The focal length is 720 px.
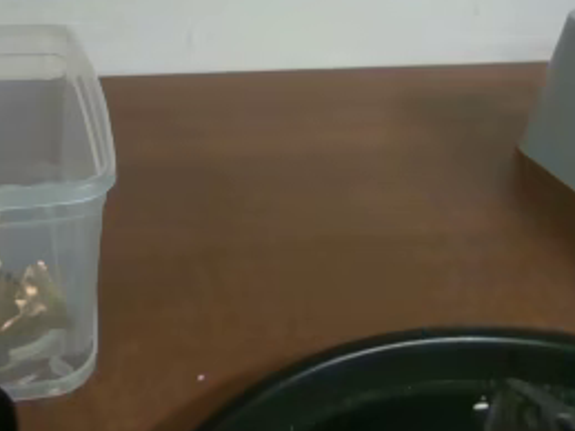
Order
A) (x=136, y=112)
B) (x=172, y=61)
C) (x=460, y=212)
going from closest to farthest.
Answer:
(x=460, y=212), (x=136, y=112), (x=172, y=61)

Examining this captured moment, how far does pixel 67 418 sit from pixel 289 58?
1.430 feet

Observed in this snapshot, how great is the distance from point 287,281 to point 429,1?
37.8 cm

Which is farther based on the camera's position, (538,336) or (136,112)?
(136,112)

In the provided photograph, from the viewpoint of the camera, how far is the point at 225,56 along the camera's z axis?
63.8cm

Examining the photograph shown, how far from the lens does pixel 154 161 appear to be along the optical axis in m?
0.493

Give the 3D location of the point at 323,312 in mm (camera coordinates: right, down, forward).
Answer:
(16, 49, 387)

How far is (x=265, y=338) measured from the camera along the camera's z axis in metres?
0.364

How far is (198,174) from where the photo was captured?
48.6 cm

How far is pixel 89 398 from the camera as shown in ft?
1.025

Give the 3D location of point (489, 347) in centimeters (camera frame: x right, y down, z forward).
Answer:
(8.9, 5.9, 35.6)

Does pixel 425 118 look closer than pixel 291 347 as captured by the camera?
No

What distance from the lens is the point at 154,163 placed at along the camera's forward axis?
490 mm

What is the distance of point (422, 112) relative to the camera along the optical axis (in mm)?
611

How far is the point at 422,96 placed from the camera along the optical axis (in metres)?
0.638

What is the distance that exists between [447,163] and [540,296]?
143 millimetres

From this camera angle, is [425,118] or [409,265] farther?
[425,118]

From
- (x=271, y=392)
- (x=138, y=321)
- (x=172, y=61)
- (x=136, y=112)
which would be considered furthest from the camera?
(x=172, y=61)

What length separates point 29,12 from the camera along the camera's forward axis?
0.559m

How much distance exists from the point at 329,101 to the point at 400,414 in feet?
1.085

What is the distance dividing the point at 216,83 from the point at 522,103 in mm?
255

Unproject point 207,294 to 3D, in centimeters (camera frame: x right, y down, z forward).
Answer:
(-4.3, 4.1, 38.4)

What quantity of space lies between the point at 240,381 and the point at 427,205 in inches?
8.00
